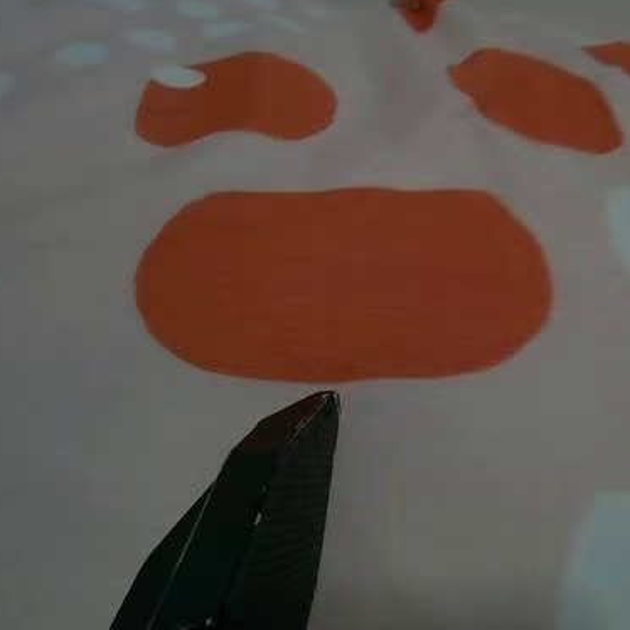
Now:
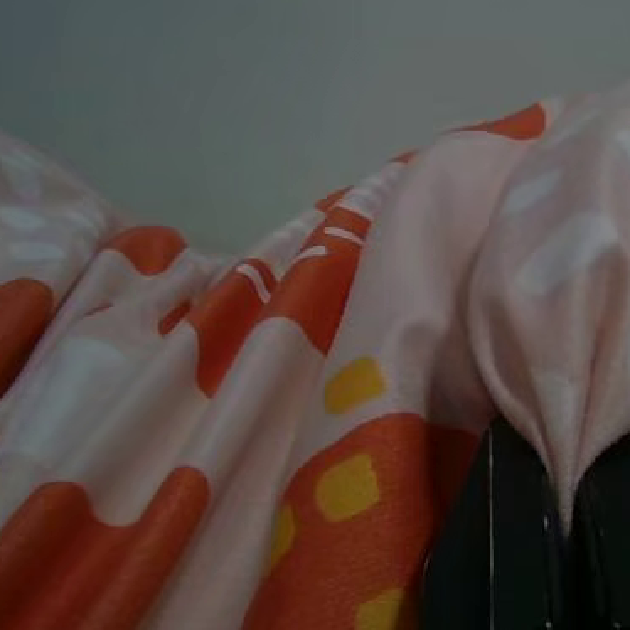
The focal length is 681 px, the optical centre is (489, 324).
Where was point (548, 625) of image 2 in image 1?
on the gripper
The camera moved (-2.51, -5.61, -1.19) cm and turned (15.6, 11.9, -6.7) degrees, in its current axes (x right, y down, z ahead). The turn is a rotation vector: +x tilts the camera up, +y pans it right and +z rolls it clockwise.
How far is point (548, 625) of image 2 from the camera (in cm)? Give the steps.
Match in image 1: it moves with the camera, so can't triangulate
Depth ≈ 6.4 cm
